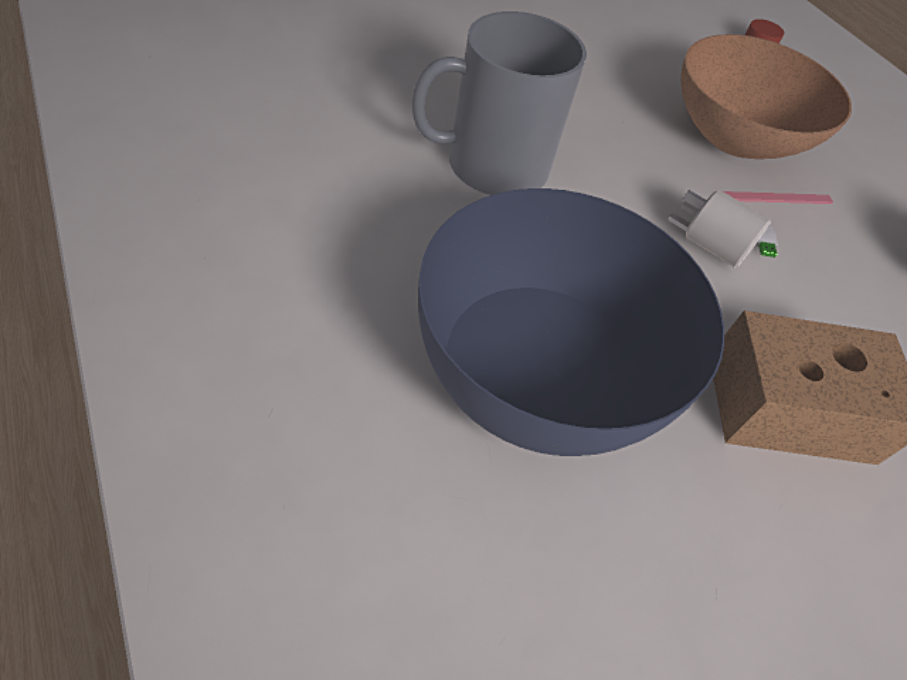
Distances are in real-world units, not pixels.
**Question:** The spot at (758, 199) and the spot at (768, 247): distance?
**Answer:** approx. 6 centimetres

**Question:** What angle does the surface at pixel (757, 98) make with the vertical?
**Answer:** approx. 47°

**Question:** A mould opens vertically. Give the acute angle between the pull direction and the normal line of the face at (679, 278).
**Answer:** approx. 83°

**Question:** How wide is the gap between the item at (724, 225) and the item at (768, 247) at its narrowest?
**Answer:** approx. 1 centimetre

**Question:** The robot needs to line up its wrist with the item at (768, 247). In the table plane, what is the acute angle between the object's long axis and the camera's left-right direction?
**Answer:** approx. 84°

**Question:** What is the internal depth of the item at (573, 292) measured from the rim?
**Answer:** approx. 7 centimetres

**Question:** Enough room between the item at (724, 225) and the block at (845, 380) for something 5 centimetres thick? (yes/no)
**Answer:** yes

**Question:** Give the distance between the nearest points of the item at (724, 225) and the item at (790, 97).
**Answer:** approx. 7 centimetres

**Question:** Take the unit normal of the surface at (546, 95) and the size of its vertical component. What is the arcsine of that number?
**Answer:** approx. 0°

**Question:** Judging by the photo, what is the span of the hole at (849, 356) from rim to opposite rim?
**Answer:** approx. 2 centimetres

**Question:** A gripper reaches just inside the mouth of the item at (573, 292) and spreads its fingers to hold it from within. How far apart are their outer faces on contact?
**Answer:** approx. 18 centimetres

